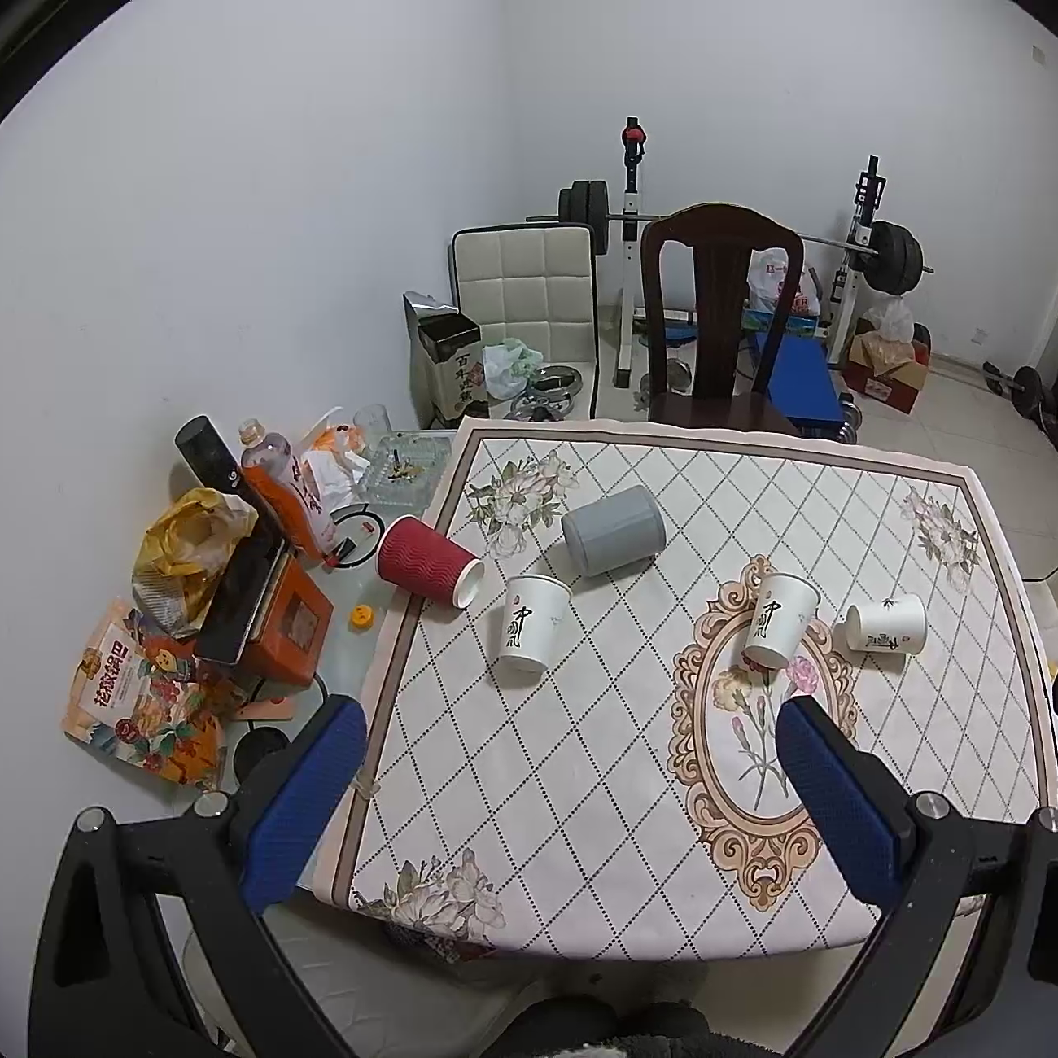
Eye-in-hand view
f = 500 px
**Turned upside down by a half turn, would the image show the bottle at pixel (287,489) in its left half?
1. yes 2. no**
2

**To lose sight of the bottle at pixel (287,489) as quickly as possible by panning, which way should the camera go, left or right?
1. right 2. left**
1

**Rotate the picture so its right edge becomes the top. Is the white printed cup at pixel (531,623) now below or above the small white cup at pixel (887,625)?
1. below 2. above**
1

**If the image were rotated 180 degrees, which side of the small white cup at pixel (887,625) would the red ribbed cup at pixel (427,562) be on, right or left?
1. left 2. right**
2

